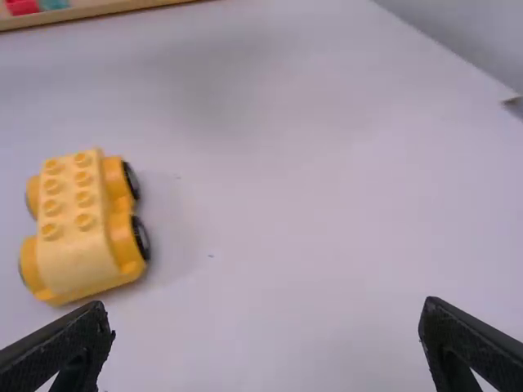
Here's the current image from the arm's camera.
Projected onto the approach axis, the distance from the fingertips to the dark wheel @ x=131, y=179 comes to 12.0 centimetres.
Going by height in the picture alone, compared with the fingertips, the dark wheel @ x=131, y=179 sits higher.
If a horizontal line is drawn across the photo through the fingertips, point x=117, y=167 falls above it.
